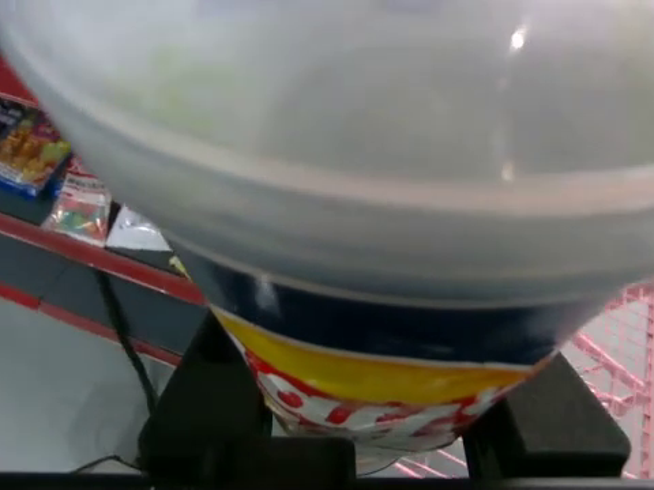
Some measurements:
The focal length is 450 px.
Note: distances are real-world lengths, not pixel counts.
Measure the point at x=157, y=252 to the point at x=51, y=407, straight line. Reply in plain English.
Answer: The real-world distance between the point at x=157, y=252 and the point at x=51, y=407 is approximately 0.644 metres.
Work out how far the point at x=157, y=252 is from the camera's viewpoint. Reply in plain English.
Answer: The distance from the camera to the point at x=157, y=252 is 0.764 metres.
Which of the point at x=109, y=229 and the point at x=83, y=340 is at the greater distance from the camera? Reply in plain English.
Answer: Between the point at x=109, y=229 and the point at x=83, y=340, the more distant from the lens is the point at x=83, y=340.
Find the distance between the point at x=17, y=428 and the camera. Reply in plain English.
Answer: The camera sees the point at x=17, y=428 at a depth of 1.071 metres.
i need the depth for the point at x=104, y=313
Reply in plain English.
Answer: The distance from the camera to the point at x=104, y=313 comes out to 1.120 metres.
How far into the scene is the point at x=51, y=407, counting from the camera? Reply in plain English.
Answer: The point at x=51, y=407 has a depth from the camera of 1.094 metres.
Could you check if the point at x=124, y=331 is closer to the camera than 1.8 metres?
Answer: Yes.
